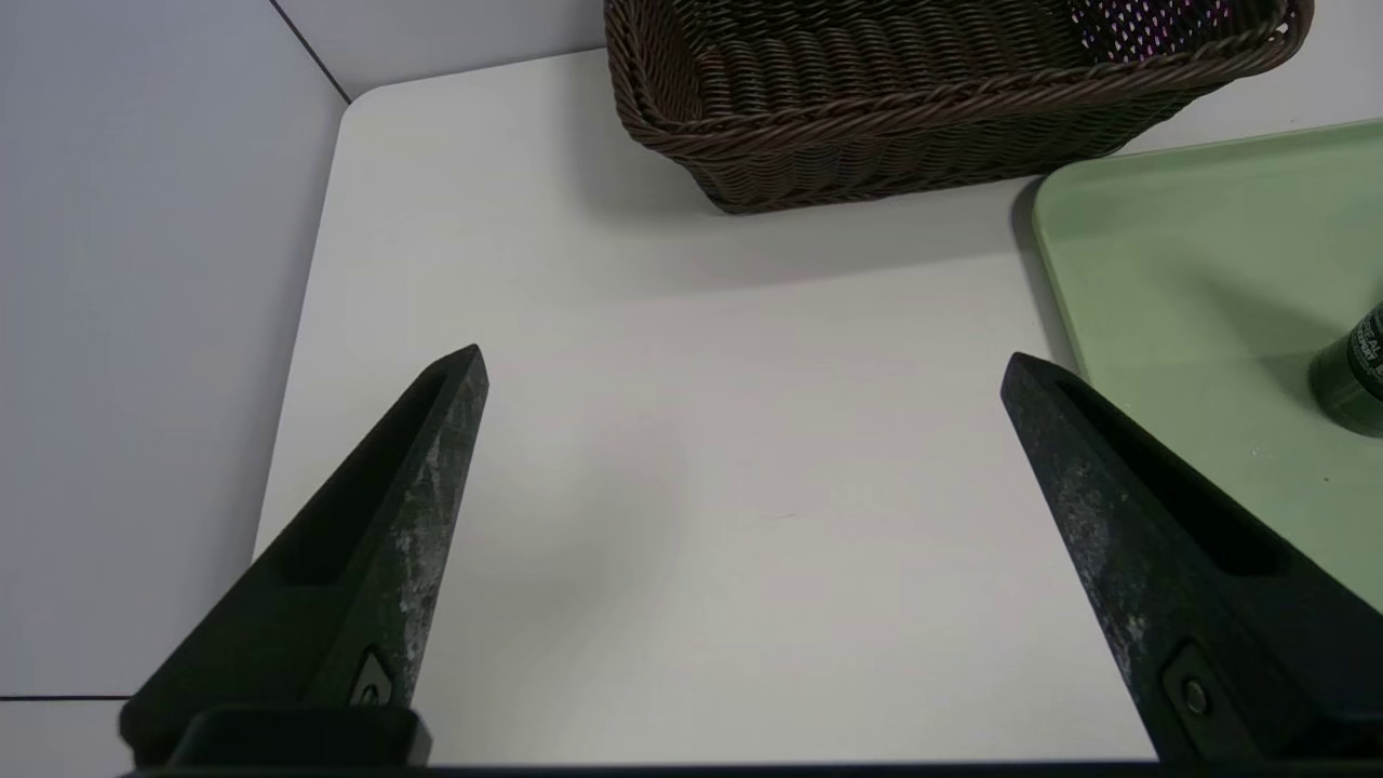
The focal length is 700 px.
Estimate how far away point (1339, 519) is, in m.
0.293
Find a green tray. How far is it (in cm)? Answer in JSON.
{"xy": [1212, 241], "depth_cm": 35.5}
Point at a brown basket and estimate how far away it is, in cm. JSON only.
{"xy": [727, 88], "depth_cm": 43.7}
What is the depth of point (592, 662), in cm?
31.6
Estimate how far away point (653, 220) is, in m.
0.417
